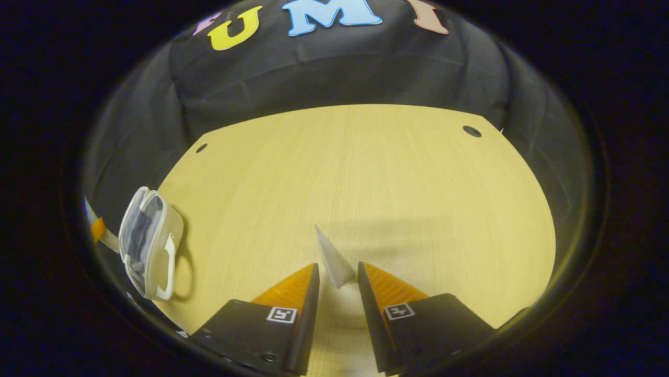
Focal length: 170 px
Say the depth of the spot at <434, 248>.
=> 15.1 centimetres
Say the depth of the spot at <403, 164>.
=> 24.2 centimetres
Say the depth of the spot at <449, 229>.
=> 16.1 centimetres
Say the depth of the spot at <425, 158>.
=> 24.5 centimetres
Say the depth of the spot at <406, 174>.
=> 22.8 centimetres
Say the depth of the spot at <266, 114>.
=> 68.6 centimetres
